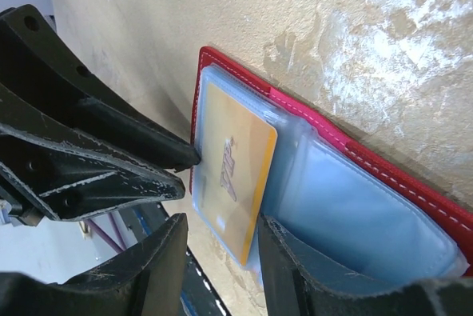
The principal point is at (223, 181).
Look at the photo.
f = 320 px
<question>Relative to the camera, what is the 3D location of the tan-gold credit card? Give three values in centimetres along the axes x forward, y left, z up.</question>
<answer>[14.9, -0.5, 2.0]</answer>
